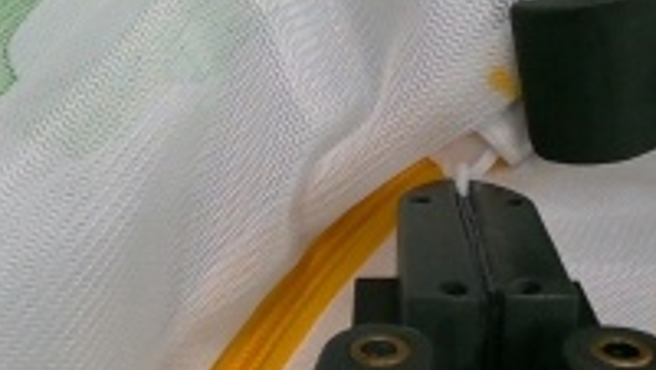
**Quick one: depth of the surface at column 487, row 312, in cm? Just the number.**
7.8

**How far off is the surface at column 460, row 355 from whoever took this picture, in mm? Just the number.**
77

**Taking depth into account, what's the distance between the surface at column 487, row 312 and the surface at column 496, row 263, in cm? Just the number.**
0.8

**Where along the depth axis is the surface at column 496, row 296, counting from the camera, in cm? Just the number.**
7.8

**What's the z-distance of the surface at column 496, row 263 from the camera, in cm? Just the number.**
8.4

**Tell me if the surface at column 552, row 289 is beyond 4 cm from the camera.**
yes

